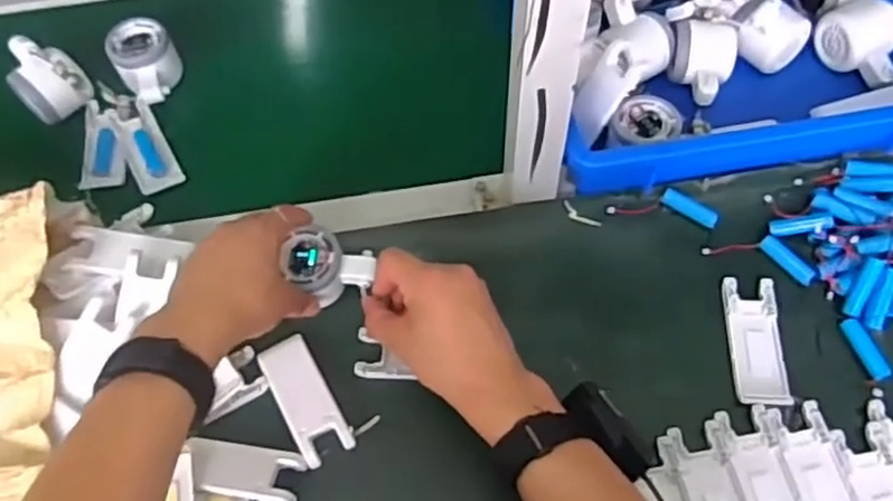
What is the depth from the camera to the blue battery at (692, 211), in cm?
63.2
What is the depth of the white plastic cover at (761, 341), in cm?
58.0
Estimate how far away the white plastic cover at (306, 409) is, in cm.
57.3
